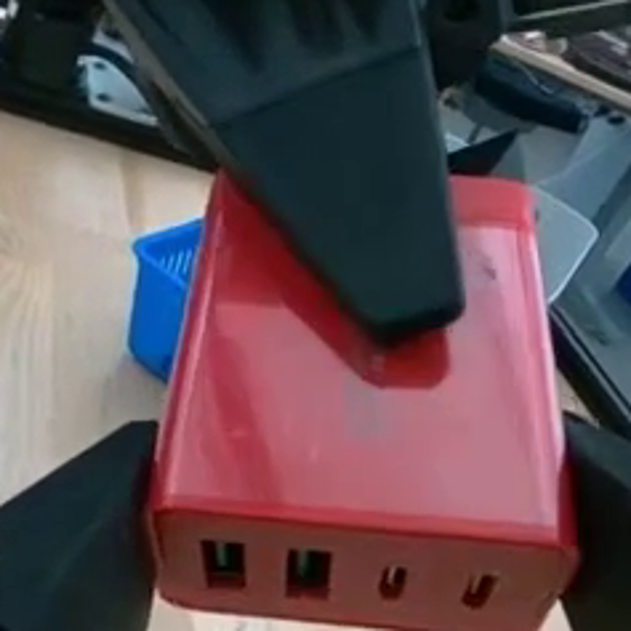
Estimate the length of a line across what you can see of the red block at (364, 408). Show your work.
Actual size ≈ 4.3 cm
Opposite edges: (166, 408), (557, 408)
Apparent size = 557 - 166 = 391 px
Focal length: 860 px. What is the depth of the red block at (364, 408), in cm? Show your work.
Distance from the camera = focal length * actual size / apparent size = 860 * 4.3 / 391 = 9.5 cm
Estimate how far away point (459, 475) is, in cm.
8.9
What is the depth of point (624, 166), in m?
3.027
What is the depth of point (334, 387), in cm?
9.6
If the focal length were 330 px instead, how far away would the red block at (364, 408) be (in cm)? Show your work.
Distance from the camera = focal length * actual size / apparent size = 330 * 4.3 / 391 = 3.6 cm
